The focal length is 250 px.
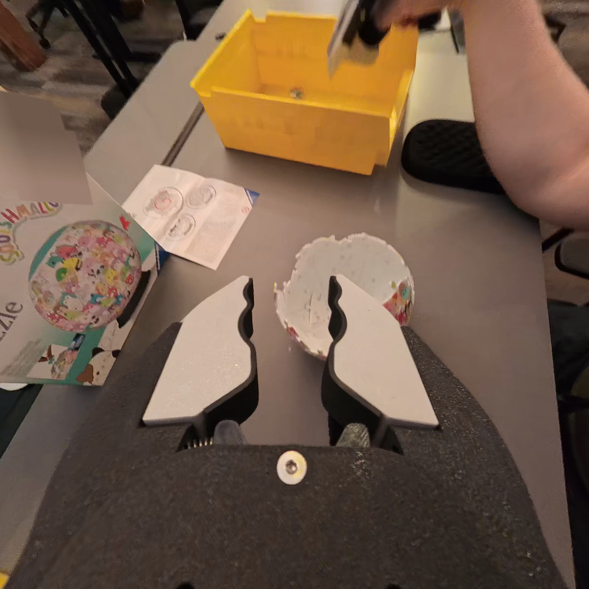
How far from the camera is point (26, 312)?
0.209m

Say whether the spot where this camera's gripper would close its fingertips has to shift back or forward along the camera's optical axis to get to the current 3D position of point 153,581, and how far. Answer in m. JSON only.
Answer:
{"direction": "back", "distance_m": 0.107}

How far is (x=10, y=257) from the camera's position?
0.628 ft

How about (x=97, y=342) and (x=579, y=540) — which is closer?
(x=97, y=342)

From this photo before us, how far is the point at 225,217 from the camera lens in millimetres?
383

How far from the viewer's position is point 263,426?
0.893 ft

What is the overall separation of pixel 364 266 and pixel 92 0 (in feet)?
8.530

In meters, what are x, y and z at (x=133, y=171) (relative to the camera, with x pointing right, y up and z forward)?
(-0.284, 0.218, 0.438)

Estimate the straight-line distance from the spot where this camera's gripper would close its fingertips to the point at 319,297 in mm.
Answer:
139

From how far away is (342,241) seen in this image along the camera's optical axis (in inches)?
10.29

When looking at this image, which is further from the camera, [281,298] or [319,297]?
[319,297]

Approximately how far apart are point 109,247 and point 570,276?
5.081ft

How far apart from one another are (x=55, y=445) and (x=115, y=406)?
342 millimetres

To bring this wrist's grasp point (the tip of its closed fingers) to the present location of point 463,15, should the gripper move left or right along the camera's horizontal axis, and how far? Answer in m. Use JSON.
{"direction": "right", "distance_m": 0.191}

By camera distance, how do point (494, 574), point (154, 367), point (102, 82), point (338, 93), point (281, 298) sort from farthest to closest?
point (102, 82)
point (338, 93)
point (281, 298)
point (154, 367)
point (494, 574)

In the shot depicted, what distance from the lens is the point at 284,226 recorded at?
1.216 feet

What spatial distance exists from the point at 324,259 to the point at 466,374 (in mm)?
205

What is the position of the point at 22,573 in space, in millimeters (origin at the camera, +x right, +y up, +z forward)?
(-44, -45, 40)

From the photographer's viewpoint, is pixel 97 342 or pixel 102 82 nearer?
pixel 97 342

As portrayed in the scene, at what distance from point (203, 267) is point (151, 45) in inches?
105.94

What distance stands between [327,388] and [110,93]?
7.691 feet

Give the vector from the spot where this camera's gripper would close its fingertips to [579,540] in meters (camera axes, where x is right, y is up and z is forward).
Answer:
(0.359, -0.318, 0.167)

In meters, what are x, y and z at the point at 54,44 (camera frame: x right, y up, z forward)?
(-2.019, 2.102, 2.079)

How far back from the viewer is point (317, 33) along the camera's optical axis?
16.17 inches

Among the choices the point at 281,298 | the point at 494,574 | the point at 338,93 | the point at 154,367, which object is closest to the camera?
the point at 494,574

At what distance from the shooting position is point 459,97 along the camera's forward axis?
44.9cm

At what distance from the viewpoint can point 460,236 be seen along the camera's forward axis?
0.342 metres
